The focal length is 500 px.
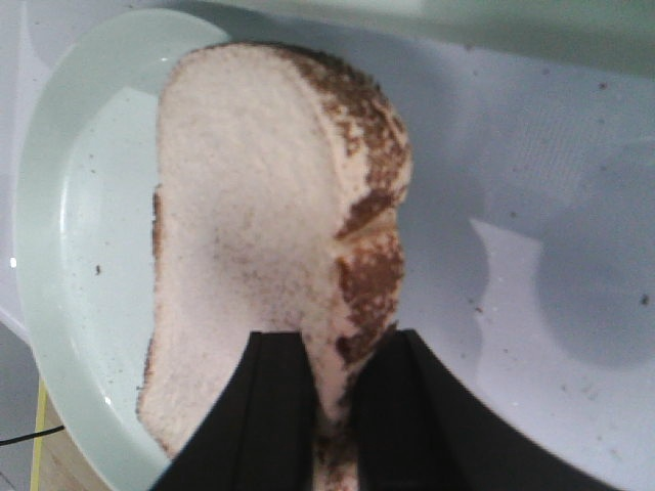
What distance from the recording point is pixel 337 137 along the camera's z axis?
9.4cm

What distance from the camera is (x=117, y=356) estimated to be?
0.227 meters

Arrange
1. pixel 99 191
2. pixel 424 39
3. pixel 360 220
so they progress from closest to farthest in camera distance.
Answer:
pixel 360 220 < pixel 424 39 < pixel 99 191

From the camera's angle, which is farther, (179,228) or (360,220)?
(179,228)

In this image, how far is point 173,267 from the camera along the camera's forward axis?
16.1 cm

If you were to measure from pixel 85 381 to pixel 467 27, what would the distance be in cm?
21.8

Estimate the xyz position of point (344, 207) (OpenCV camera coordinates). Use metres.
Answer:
(0.004, -0.005, 0.099)

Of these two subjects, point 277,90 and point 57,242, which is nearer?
point 277,90

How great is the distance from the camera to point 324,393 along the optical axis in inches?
4.14

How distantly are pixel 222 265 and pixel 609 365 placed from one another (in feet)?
0.329

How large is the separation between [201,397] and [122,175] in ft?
0.341

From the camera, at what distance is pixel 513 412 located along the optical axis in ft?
0.445

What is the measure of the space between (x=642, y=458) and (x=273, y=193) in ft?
0.351

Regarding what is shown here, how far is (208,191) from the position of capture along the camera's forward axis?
0.137 m

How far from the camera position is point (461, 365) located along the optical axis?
14.2 cm

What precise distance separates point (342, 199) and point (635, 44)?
7.6cm

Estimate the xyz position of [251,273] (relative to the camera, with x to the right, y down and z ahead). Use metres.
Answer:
(-0.018, 0.010, 0.127)

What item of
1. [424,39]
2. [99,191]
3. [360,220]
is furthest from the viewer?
[99,191]

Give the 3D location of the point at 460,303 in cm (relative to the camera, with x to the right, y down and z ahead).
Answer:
(3.8, 1.9, 14.1)

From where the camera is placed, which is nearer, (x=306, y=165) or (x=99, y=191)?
(x=306, y=165)

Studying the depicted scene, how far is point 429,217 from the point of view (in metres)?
0.143

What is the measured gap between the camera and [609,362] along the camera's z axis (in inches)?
4.81
